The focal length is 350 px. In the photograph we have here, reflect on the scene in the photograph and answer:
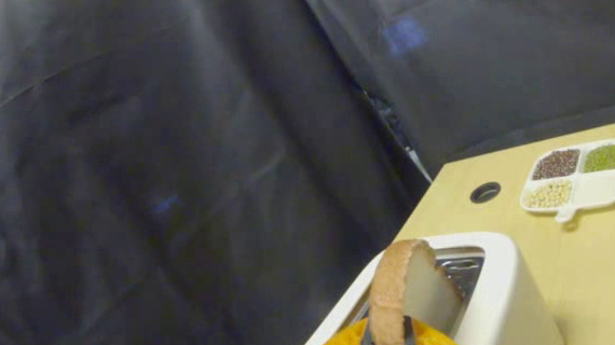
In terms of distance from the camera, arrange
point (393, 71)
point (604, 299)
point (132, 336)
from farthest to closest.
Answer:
point (393, 71), point (132, 336), point (604, 299)

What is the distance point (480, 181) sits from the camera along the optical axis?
0.578 metres

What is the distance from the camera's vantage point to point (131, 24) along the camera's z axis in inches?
22.51

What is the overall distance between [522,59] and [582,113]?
188 mm

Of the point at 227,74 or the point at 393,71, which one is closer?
the point at 227,74

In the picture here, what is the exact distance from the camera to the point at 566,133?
23.62 inches

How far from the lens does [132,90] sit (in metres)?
0.561

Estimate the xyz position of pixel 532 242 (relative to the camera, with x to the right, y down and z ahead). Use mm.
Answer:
(273, 100, 365)

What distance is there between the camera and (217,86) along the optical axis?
2.151 ft

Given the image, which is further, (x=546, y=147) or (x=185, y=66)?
(x=185, y=66)

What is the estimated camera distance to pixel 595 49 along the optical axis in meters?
0.483

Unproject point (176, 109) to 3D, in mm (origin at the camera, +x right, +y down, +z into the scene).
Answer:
(-242, -128, 604)

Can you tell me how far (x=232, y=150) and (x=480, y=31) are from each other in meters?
0.579

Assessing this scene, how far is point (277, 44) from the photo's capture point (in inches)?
29.98

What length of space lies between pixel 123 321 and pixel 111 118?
0.367 meters

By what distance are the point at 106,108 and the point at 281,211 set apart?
0.394m

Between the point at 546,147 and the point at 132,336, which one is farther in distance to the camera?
the point at 546,147

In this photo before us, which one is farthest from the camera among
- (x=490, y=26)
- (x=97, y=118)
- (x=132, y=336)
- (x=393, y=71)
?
(x=393, y=71)

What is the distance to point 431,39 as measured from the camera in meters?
0.719

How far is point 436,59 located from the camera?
739 millimetres

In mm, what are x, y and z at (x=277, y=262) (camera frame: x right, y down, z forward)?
(-61, 190, 642)

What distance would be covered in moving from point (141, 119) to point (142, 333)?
396 mm

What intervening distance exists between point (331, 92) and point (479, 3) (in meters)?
0.409
